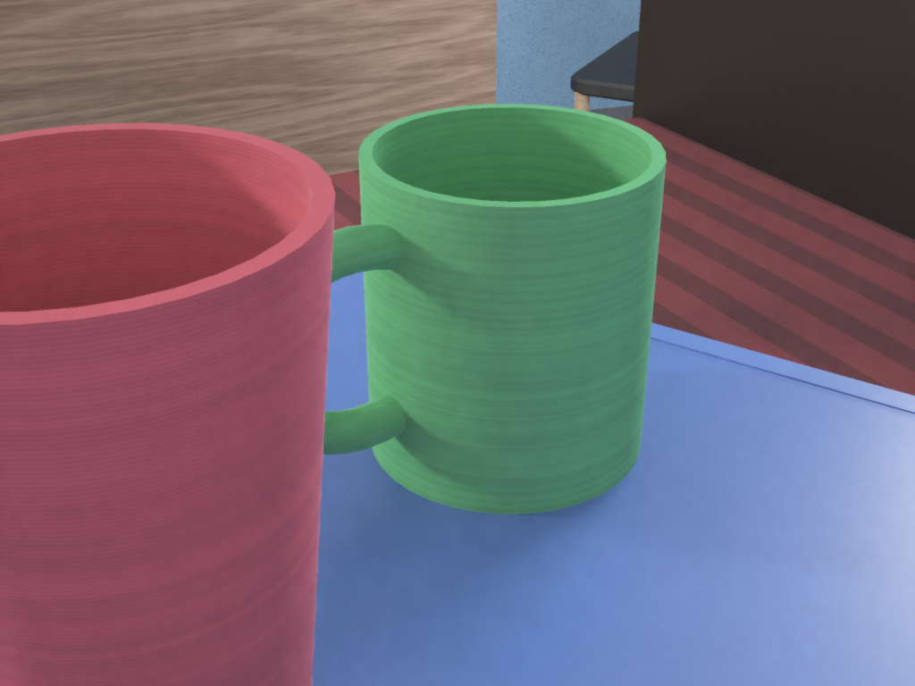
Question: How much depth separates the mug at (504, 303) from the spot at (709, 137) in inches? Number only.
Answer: 28.7

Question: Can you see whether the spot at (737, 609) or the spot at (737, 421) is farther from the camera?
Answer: spot at (737, 421)

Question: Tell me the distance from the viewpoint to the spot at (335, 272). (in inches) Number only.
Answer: 9.6

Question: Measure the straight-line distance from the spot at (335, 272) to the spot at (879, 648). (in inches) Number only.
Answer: 5.3

